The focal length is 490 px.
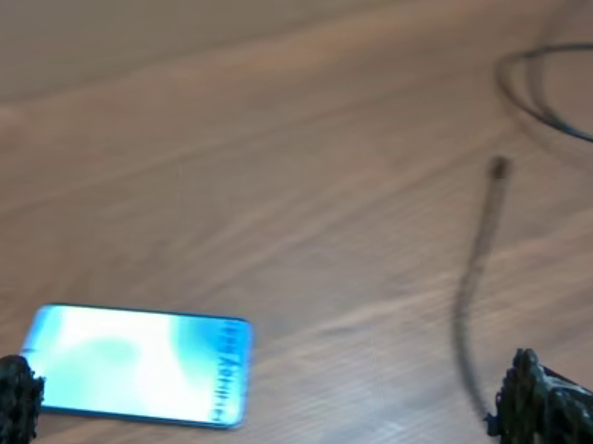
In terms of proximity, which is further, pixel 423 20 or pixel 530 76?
pixel 423 20

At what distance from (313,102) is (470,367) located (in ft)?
0.997

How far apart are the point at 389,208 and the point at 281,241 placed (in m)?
0.100

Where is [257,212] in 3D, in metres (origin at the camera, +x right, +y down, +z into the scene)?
(-0.035, -0.008, 0.428)

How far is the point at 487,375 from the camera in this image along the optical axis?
0.343m

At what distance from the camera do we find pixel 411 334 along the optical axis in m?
0.361

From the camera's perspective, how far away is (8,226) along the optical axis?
41.8 cm

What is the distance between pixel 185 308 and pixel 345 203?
16.3 centimetres

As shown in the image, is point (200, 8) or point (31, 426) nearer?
point (31, 426)

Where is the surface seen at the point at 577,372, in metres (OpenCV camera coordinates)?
(0.192, 0.103, 0.346)

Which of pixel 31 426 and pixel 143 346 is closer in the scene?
pixel 31 426

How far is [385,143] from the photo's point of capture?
1.583 feet

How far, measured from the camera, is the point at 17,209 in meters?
0.430

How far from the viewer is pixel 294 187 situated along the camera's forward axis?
1.468ft

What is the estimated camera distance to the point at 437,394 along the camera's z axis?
0.335 metres

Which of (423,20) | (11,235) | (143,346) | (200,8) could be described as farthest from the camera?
(423,20)

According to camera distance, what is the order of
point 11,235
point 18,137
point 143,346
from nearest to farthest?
point 143,346
point 11,235
point 18,137

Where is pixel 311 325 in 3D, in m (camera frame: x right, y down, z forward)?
(0.011, 0.075, 0.364)

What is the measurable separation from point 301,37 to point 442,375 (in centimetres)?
42.7

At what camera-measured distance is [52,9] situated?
0.480 metres

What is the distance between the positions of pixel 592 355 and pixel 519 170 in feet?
0.580

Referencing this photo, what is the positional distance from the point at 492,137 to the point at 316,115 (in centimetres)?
17.4

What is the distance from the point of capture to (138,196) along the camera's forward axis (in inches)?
17.35
